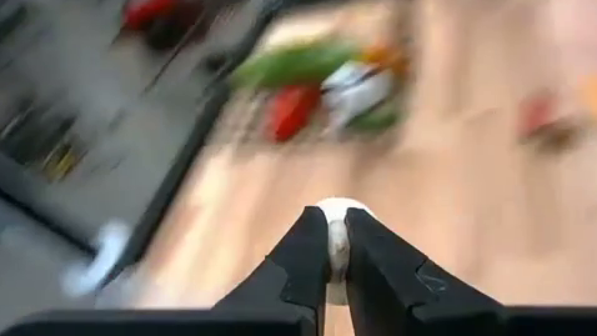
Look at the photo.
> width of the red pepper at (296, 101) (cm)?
5.3 cm
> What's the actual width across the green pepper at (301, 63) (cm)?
About 5.1 cm, judging by the image.
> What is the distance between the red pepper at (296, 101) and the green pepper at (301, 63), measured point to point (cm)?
I get 4.7 cm.
